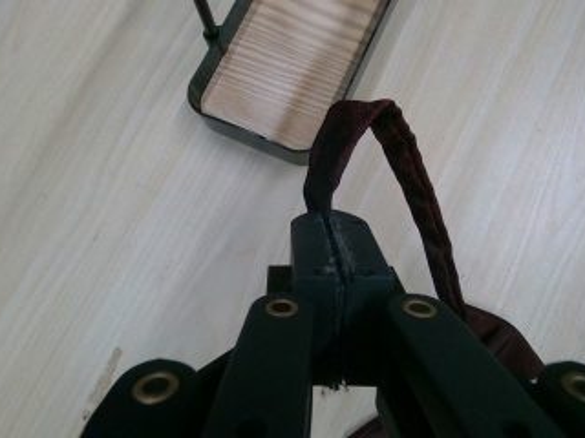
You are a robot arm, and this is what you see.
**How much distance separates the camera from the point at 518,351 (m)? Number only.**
0.227

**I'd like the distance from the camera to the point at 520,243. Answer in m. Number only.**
0.254

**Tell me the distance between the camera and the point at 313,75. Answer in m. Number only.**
0.277

